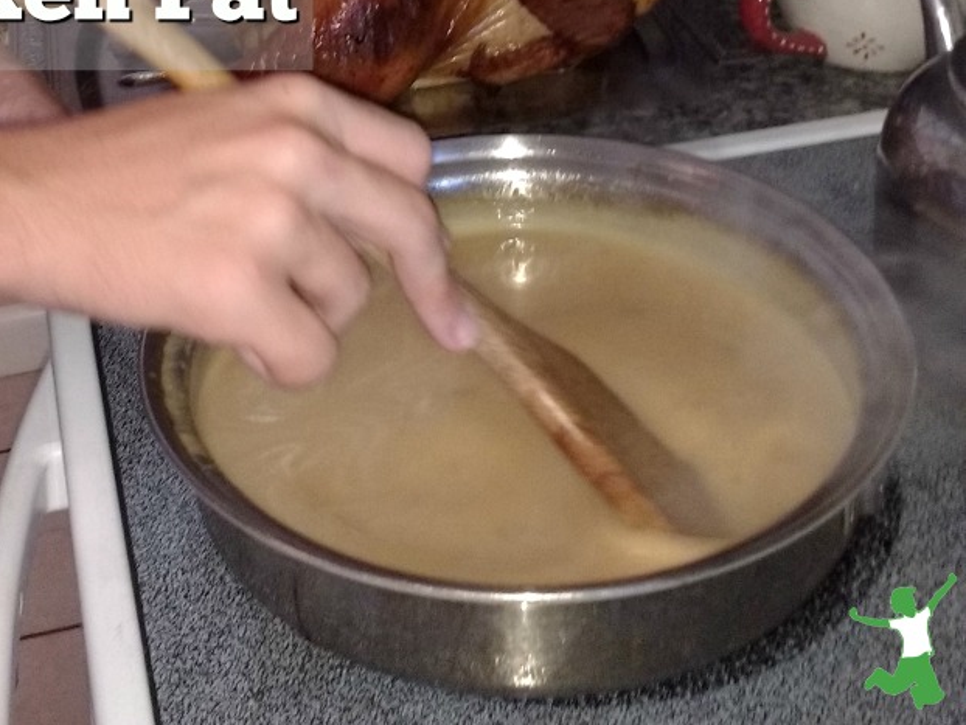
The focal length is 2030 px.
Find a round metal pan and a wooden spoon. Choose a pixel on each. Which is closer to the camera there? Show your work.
Round metal pan: at (572, 613), depth ~ 67.0 cm
Wooden spoon: at (499, 333), depth ~ 79.0 cm
Comparison: 67.0 < 79.0
Closer: round metal pan
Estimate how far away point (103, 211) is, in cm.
65.1
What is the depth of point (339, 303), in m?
0.694
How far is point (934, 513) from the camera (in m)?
0.791
